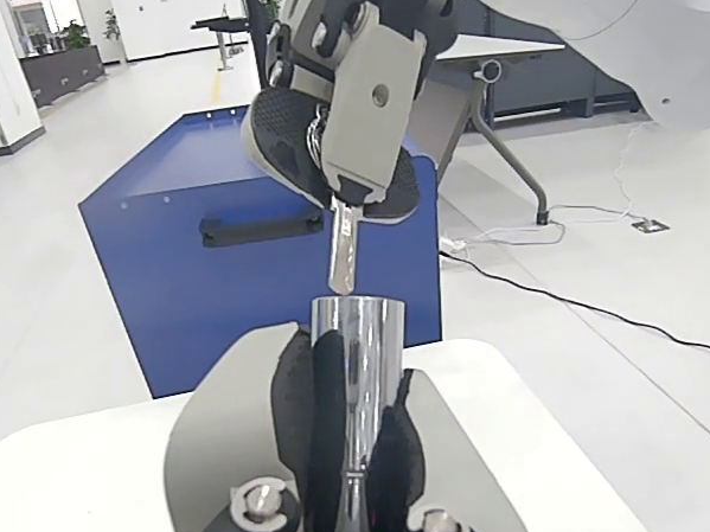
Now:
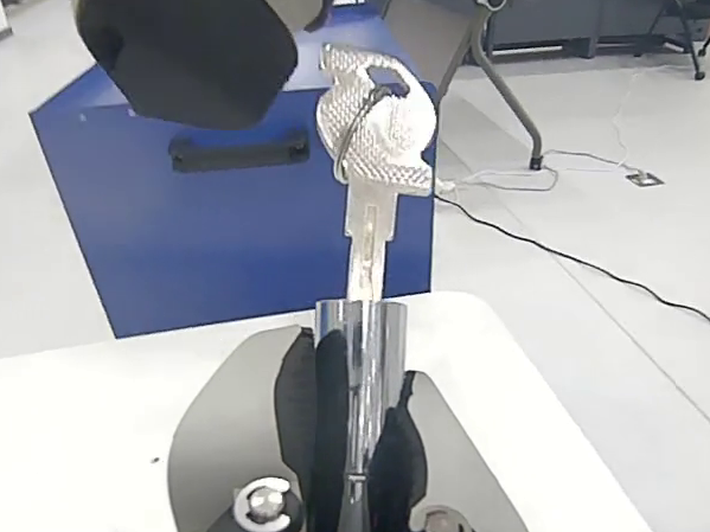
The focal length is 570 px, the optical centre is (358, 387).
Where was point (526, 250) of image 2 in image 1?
[538, 300]
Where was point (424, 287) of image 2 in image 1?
[437, 336]
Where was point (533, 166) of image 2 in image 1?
[540, 221]
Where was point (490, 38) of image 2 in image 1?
[489, 106]
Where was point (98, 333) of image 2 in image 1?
[138, 394]
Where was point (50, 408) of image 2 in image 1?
[99, 462]
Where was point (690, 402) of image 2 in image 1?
out of view
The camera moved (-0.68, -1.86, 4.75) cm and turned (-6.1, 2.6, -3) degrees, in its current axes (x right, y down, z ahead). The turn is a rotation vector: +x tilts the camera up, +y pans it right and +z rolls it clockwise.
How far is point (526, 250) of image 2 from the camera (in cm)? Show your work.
In image 1: (538, 300)
Lens distortion: small
Corrected for the turn = (538, 300) rotated by (6.1, -2.6, 3) degrees = (519, 247)
Shift in x = 519 - 526 = -7 px, too small to triangulate
Depth ≈ 198.6 cm
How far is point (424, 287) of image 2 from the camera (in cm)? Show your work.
In image 1: (437, 336)
Lens distortion: small
Corrected for the turn = (437, 336) rotated by (6.1, -2.6, 3) degrees = (416, 278)
Shift in y = 278 - 287 = -9 px, too small to triangulate
Depth ≈ 70.4 cm
